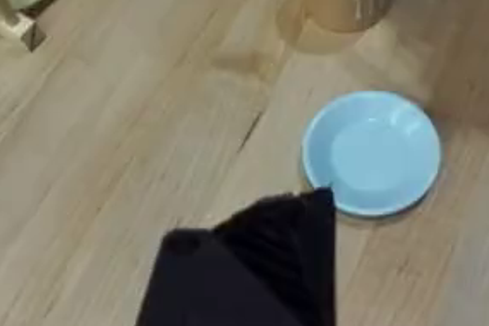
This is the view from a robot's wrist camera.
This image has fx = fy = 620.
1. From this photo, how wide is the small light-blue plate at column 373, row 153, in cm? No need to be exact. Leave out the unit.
8
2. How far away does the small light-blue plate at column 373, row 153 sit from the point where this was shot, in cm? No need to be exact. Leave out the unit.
36
